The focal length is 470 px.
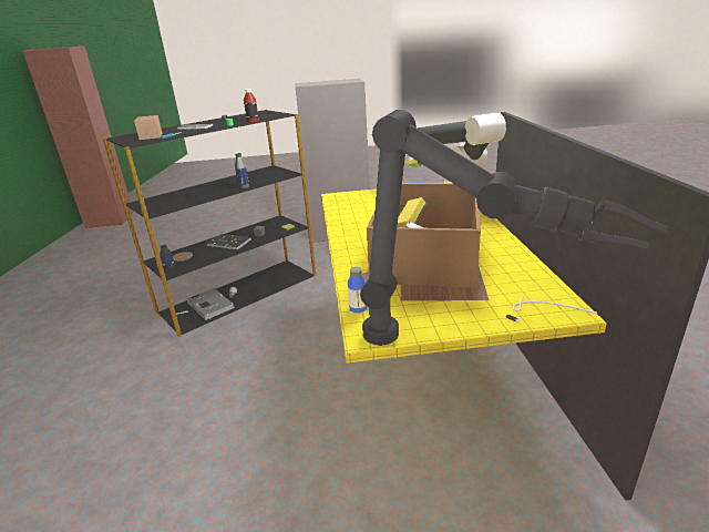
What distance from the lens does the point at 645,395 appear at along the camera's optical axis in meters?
1.271

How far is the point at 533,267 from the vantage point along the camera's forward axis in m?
1.363

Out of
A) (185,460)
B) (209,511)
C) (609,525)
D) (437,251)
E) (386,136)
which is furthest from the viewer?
(185,460)

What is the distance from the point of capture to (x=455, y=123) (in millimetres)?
1670

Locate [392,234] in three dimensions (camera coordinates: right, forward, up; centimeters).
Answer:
(7.9, 96.3, 6.5)

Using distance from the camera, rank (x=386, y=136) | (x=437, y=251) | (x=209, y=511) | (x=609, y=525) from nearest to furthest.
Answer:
(x=386, y=136) → (x=437, y=251) → (x=609, y=525) → (x=209, y=511)

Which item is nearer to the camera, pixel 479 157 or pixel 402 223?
pixel 402 223

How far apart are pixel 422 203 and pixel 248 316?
1.368m

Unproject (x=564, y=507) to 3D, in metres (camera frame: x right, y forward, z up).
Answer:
(0.632, 1.406, -0.726)

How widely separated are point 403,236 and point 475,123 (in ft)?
1.878

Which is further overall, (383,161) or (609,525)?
(609,525)

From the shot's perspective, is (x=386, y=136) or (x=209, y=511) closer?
(x=386, y=136)

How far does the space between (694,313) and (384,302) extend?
199.2cm

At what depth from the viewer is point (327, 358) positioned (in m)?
2.104

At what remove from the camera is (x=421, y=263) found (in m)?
1.279

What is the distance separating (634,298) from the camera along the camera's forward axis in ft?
4.182

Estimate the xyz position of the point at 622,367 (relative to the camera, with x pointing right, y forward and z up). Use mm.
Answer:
(780, 1360, -295)

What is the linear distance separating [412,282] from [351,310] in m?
0.211

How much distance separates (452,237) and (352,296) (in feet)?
1.001

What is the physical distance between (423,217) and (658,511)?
1.135 m

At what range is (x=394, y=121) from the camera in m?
0.833

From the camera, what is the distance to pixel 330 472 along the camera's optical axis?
5.132 ft

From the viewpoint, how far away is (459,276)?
1274mm
